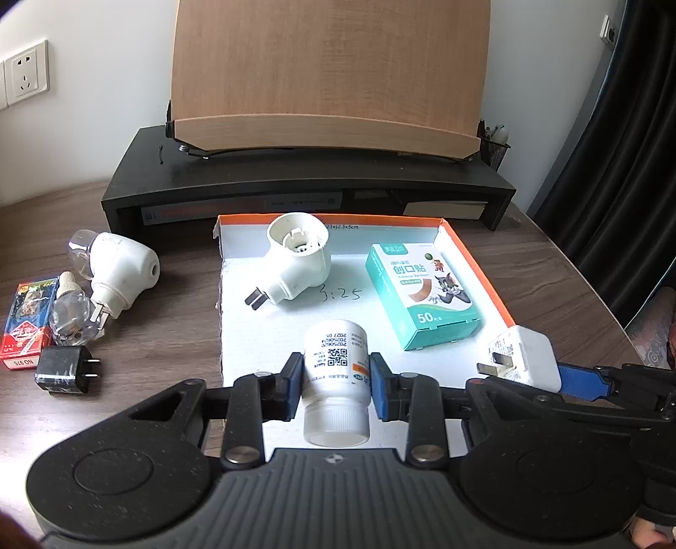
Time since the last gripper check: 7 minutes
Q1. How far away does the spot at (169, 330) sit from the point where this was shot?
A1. around 0.225 metres

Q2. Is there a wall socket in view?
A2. Yes, on the left.

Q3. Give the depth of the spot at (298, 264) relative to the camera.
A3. around 0.231 metres

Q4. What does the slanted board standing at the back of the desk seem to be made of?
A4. It seems to be made of wood.

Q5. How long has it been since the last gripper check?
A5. 7 minutes

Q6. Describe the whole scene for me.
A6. A black gripper is holding a white bottle over a shallow white box with orange edges on a wooden desk. A white plug-in fitting and a teal box sit in the shallow box, with a white plug at its right edge and bulbs, a black plug and a small red and blue box off to the left. Behind them are a black riser with a slanted wooden board on it, a pale wall and a dark curtain.

